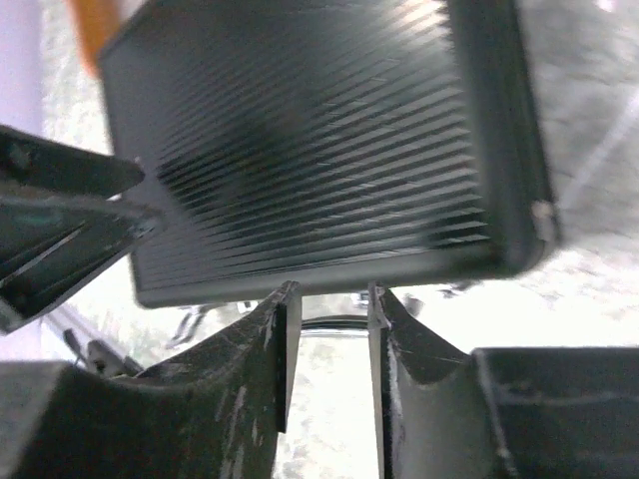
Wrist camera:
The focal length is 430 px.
Guess how far point <32, 226> is from the lens.
1: 0.102 meters
2: 0.293 meters
3: 0.145 meters
4: 0.206 meters
4
Say whether point <341, 61> sits closer to the lens than point <349, 346> does.
1: Yes
2: No
1
Measure the straight-line distance from point <198, 47> to point <349, 346>.
1: 0.207 meters
2: 0.449 meters
1
